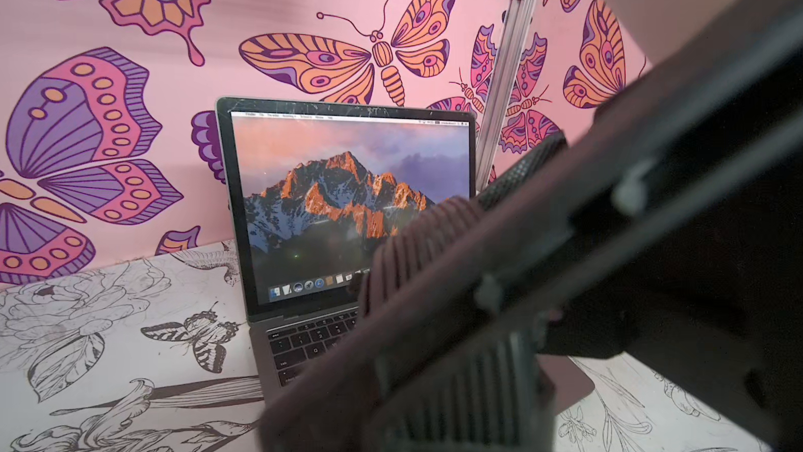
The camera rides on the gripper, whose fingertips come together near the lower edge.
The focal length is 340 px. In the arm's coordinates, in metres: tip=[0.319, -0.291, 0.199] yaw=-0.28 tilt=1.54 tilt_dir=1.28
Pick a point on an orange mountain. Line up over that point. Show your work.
Orange mountain: pixel (343, 200)
Spot straight below the gripper: below the picture
Error right in the picture ≈ -0.091 m
Error up in the picture ≈ 0.294 m
Picture right, in the arm's axes = (cos(yaw), sin(yaw)) = (cos(-0.28), sin(-0.28)) = (0.961, -0.276)
Picture up, in the arm's axes = (-sin(yaw), cos(yaw)) = (0.276, 0.961)
Move = error right × picture right + error up × picture up = -0.091 × (0.961, -0.276) + 0.294 × (0.276, 0.961) = (-0.006, 0.308) m
New position = tip + move = (0.319, -0.291) + (-0.006, 0.308) = (0.313, 0.017) m
Length of the move = √((-0.006)² + 0.308²) = 0.308 m
Lined up already (within 0.02 m)? 0.308 ≥ 0.02, so no
